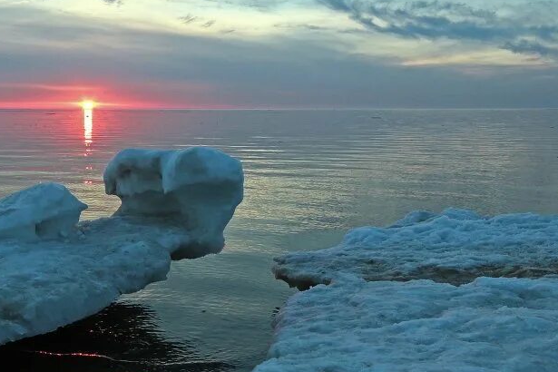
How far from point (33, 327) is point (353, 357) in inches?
172

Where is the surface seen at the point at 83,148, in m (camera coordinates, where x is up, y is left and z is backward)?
(2.67, 13.90, -45.06)

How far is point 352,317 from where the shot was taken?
8.00 meters

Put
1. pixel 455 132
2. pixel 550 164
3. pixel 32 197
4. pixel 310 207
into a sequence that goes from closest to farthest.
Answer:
1. pixel 32 197
2. pixel 310 207
3. pixel 550 164
4. pixel 455 132

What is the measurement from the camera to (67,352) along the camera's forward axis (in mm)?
8083

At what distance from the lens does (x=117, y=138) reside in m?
57.1

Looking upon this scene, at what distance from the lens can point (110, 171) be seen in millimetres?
13049

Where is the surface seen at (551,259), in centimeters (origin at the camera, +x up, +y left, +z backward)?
(-130, -475, -1174)

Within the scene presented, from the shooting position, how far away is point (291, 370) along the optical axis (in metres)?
6.00

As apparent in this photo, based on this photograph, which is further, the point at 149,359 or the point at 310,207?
the point at 310,207

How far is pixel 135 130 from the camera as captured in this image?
74.7 metres

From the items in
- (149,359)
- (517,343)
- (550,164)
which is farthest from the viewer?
(550,164)

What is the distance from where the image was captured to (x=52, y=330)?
8557 millimetres

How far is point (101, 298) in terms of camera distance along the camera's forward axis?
9277 millimetres

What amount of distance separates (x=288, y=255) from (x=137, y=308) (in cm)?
346

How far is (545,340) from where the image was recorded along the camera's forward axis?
6.54 meters

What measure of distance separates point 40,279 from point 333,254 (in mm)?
5657

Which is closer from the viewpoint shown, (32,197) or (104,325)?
(104,325)

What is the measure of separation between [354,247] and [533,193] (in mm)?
12127

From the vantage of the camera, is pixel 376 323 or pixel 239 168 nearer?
pixel 376 323

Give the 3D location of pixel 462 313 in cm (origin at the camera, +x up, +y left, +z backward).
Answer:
(-148, -210, -764)

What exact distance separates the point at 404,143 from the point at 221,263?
38.9 metres

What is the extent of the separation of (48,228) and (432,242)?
294 inches
